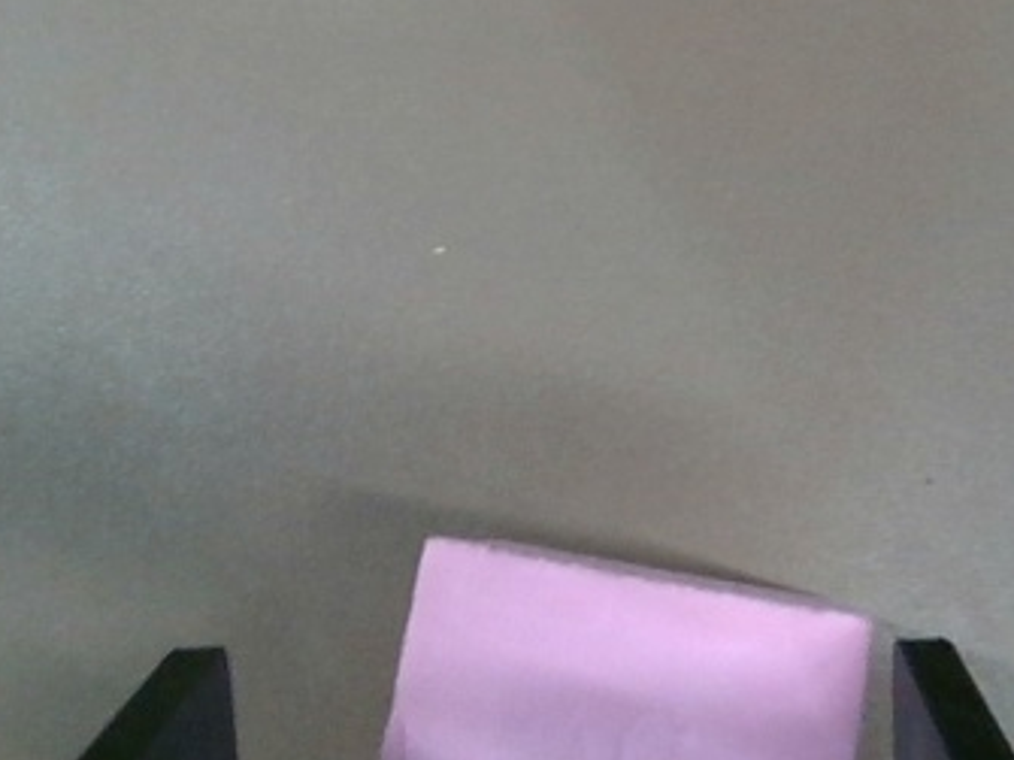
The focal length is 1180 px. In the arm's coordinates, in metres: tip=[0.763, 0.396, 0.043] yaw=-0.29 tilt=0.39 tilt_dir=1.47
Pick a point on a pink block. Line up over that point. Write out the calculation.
Pink block: pixel (618, 752)
Going straight down, the gripper lands at: (565, 661)
Gap right in the picture ≈ 0.008 m
Gap up in the picture ≈ -0.010 m
Picture right, in the arm's axes = (cos(yaw), sin(yaw)) = (cos(-0.29), sin(-0.29)) = (0.958, -0.286)
Picture up, in the arm's axes = (-sin(yaw), cos(yaw)) = (0.286, 0.958)
Move = gap right · picture right + gap up · picture up = 0.008 · (0.958, -0.286) + (-0.010) · (0.286, 0.958) = (0.005, -0.012) m
New position = tip + move = (0.763, 0.396) + (0.005, -0.012) = (0.768, 0.384) m
Length of the move = √(0.005² + (-0.012)²) = 0.013 m
Lined up before moving (within 0.02 m)? 0.013 < 0.02, so yes
